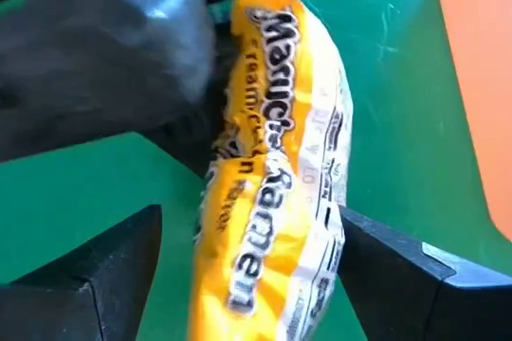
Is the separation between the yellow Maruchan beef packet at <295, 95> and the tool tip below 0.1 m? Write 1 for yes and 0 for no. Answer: 1
